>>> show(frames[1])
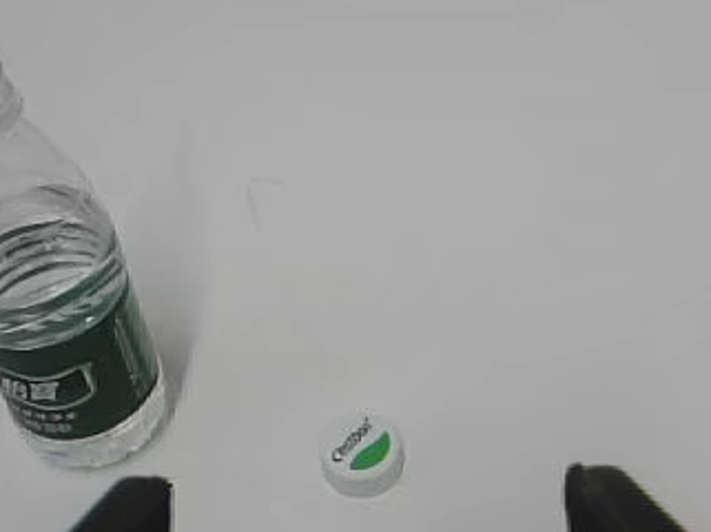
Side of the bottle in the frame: left.
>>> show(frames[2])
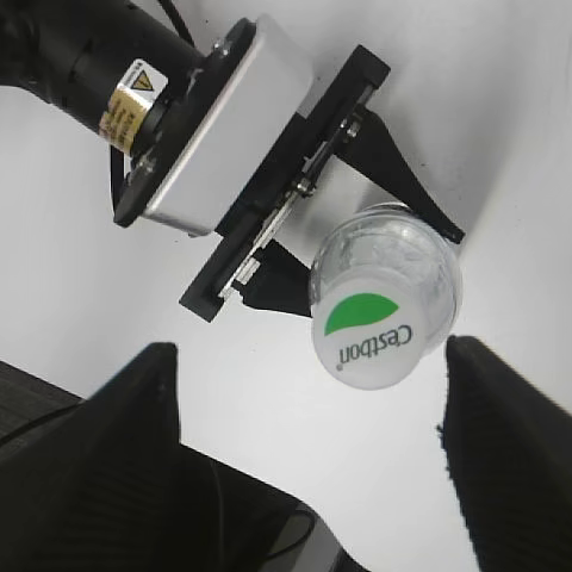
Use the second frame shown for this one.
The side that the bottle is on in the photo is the right.
